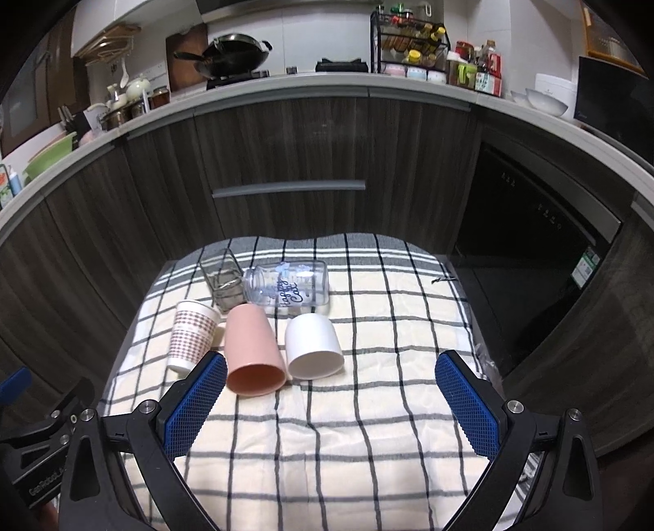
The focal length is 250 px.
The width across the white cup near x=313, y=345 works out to 6 centimeters.
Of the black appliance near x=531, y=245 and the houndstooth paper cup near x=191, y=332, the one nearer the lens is the houndstooth paper cup.
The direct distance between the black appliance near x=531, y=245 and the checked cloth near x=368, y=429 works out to 59 centimeters.
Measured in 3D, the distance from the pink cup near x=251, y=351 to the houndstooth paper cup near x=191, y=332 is 10 centimeters.
